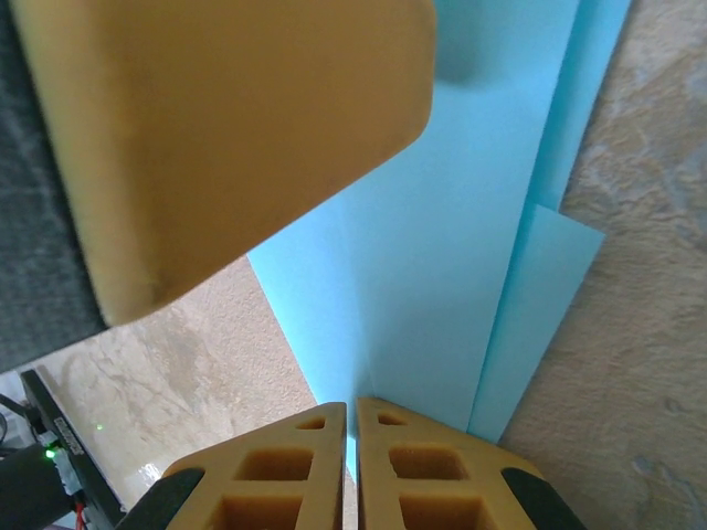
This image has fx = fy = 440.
[request] Camera-to-pixel 664,91 range? Measure in cm. Answer in a sentence.
[reply] Measured from the camera, pixel 664,91 is 4.6 centimetres away.
[request] Tell me the distance from the viewpoint to pixel 345,275. Measure in cm. Answer in a sentence.
[reply] From the look of it, pixel 345,275 is 8.4 centimetres from the camera.
[request] Guess how far pixel 578,263 is from the lens. Measure in cm. Answer in a sentence.
[reply] Pixel 578,263 sits 5.6 centimetres from the camera.
[request] distance camera pixel 584,453
Measure in cm. Answer in a sentence.
[reply] From the lens, pixel 584,453 is about 6.3 centimetres away.
